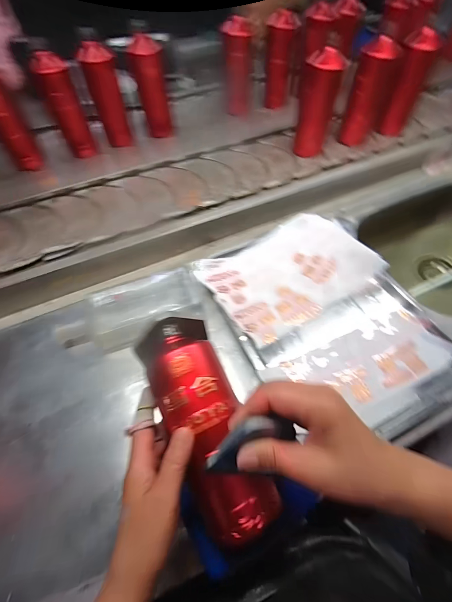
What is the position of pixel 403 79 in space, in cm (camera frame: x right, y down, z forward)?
(37.5, -47.0, 61.4)

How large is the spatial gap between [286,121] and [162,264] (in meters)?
0.511

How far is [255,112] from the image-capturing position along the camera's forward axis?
77.4 centimetres

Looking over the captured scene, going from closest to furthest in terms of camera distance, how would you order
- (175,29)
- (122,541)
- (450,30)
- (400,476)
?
(400,476) → (122,541) → (450,30) → (175,29)

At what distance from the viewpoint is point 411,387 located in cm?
40.6

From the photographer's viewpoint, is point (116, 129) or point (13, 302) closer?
point (13, 302)

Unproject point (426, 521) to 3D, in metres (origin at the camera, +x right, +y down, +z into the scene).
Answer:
(0.140, 0.154, 0.202)

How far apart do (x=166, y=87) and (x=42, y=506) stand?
0.837 metres

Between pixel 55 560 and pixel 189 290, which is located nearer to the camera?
pixel 55 560

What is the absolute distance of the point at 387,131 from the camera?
710 mm

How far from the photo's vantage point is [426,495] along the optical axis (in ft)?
0.666

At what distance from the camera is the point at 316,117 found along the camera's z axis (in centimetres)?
62.3

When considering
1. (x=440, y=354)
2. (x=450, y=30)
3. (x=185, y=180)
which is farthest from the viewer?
(x=450, y=30)

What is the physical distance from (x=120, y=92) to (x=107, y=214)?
0.308m

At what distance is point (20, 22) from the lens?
2.837 ft

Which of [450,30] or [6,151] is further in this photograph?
[450,30]

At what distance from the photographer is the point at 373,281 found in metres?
0.503

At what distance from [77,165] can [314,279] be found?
609mm

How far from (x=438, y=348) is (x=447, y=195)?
50.6 centimetres

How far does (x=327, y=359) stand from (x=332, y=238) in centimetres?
23.9

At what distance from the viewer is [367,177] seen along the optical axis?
0.672 meters

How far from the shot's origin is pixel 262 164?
680mm

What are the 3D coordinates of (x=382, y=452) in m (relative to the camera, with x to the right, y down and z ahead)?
(0.114, 0.110, 0.211)
